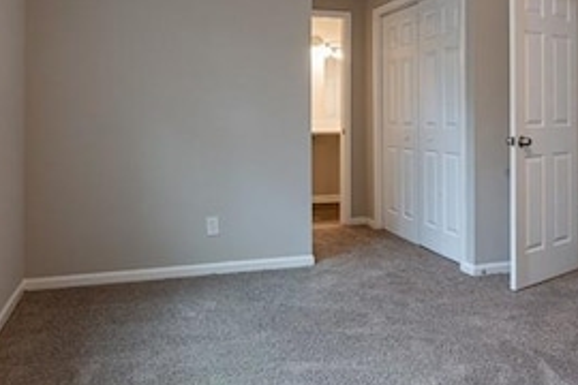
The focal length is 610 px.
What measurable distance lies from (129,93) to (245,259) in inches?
53.1

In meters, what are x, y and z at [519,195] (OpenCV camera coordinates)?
(1.38, 0.01, 3.49)

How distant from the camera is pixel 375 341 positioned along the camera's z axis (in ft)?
9.62

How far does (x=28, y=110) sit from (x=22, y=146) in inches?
9.5

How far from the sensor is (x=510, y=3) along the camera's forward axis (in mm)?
3524

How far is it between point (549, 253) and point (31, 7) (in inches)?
141

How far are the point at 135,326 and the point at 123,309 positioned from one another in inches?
12.7

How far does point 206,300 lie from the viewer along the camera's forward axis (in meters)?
3.64

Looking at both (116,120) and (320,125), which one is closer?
(116,120)

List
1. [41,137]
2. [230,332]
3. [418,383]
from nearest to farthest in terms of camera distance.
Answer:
[418,383], [230,332], [41,137]

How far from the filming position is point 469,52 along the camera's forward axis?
12.9ft

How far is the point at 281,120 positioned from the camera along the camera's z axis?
4205 mm

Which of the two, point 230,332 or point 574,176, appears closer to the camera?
point 230,332

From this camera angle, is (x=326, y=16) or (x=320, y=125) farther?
(x=320, y=125)

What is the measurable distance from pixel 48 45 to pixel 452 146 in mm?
2800

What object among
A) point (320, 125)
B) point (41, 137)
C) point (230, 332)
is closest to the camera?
point (230, 332)

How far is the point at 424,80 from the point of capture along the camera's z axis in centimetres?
473

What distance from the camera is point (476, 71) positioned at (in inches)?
154

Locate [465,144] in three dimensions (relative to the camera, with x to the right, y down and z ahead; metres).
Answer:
(1.22, -0.34, 4.04)

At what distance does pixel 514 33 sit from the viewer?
3.44 m

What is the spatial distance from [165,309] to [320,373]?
1.22 metres

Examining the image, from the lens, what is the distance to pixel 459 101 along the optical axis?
13.8 feet

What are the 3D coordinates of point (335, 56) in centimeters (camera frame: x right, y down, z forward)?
(59, -169, 736)
